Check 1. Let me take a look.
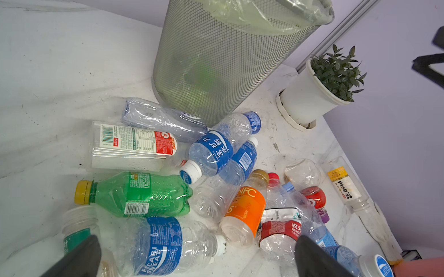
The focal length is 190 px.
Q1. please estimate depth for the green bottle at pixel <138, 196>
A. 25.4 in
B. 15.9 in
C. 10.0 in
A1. C.

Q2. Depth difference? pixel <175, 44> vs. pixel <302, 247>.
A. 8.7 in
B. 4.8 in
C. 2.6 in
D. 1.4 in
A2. A.

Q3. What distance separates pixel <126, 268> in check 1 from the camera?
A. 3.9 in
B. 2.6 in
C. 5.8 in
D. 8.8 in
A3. D.

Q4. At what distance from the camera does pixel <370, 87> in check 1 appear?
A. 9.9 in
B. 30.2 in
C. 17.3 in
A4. B.

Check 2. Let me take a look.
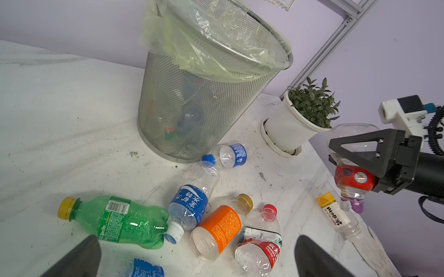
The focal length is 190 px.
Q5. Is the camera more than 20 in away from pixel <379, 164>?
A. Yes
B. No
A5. B.

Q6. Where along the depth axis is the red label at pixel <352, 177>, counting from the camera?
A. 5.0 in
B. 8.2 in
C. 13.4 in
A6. C.

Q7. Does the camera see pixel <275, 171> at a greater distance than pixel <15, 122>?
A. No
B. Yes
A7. B.

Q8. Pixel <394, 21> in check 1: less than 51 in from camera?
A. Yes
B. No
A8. A.

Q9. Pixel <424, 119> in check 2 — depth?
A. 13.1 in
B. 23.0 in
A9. A.

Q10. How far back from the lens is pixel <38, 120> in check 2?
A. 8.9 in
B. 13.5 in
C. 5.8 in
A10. B.

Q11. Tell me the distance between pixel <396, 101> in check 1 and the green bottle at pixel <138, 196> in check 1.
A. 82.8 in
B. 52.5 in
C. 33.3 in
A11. C.

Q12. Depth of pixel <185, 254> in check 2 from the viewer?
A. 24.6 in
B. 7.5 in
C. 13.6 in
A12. C.

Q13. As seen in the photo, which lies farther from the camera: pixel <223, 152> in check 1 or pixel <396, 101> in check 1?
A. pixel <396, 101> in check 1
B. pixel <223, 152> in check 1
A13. A.

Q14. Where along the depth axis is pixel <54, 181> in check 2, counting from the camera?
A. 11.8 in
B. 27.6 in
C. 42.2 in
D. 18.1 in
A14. A.

